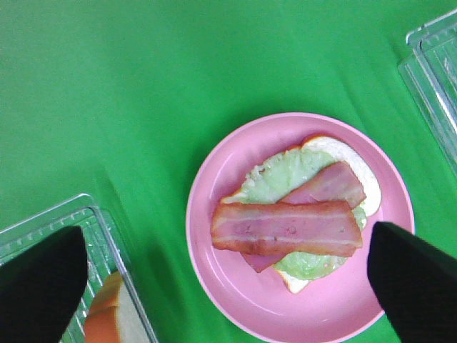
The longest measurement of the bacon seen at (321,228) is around 13 centimetres.
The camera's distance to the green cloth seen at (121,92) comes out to 35 centimetres.
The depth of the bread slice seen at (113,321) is 22 centimetres.
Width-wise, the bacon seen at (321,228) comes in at 4 centimetres.
